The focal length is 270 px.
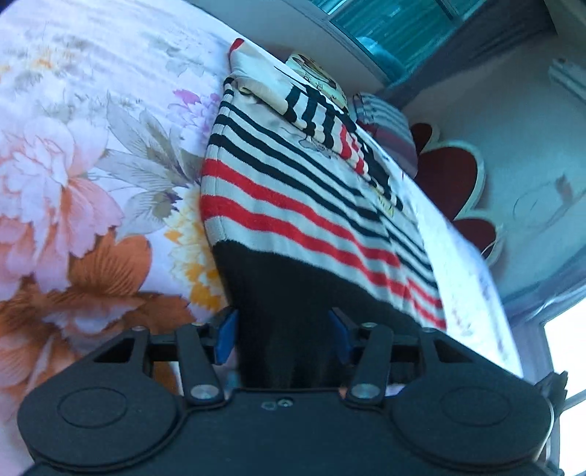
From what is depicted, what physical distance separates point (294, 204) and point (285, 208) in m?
0.016

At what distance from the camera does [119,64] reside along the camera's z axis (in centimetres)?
18.3

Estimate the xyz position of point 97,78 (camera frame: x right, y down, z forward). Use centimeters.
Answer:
(-16.6, -14.9, 15.9)

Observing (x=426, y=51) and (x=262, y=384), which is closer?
(x=262, y=384)

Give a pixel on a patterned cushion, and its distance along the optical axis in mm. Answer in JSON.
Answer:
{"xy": [318, 75], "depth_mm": 1360}

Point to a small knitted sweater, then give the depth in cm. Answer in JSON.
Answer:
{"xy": [293, 205], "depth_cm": 25.1}

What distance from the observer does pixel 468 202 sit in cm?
139.4

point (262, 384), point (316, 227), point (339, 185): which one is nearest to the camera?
point (262, 384)

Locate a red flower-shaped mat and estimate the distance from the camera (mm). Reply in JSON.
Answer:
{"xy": [450, 176], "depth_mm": 1549}

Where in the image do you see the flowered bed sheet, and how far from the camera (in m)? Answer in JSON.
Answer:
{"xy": [73, 165], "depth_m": 0.123}

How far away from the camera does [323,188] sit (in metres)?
0.309

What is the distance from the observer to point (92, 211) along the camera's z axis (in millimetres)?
124

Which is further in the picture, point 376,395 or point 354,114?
point 354,114

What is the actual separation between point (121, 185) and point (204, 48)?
0.296 metres

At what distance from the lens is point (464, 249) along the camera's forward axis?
0.922 m

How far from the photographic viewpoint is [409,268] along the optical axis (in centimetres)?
37.0

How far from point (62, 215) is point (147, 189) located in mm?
62

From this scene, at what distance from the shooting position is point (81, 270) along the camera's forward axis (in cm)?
10.7

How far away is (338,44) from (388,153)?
909mm

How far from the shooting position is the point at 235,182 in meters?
0.212

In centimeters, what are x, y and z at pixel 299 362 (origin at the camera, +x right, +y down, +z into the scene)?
(0.8, 7.2, 16.2)

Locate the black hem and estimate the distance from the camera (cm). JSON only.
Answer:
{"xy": [282, 293], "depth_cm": 18.6}

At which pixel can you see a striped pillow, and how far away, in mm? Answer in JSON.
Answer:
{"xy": [388, 128], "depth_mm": 1451}
